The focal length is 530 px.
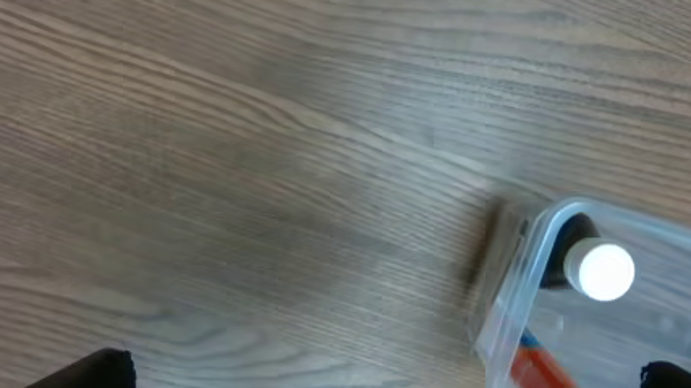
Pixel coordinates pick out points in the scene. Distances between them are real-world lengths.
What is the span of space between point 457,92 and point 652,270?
0.653 feet

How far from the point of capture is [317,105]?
357 mm

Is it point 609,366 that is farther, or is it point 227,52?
point 609,366

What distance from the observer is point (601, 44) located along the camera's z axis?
0.357m

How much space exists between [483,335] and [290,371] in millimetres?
140

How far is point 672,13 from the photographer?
0.356 metres

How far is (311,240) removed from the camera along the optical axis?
36.6 cm

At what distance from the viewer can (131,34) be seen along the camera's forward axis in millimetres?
351

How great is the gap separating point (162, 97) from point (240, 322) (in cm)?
16.1

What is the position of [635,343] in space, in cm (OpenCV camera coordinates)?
(21.9, 11.3, 38.0)

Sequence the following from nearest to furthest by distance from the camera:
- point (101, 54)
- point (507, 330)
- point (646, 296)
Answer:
point (507, 330), point (101, 54), point (646, 296)

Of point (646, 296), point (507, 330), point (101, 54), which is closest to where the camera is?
point (507, 330)

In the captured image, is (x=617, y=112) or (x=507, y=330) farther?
(x=617, y=112)

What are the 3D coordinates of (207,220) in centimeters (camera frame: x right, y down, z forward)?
(-9.2, 1.8, 36.4)

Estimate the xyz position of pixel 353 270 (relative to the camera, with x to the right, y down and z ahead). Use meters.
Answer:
(0.006, 0.054, 0.369)

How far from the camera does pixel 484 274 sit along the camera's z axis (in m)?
0.372

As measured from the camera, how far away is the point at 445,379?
1.244ft

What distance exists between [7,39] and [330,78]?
0.678 feet

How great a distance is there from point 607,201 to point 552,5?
14.5 cm

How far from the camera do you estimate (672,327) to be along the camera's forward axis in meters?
0.379

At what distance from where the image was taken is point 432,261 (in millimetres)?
370

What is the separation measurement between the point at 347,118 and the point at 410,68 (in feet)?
0.180
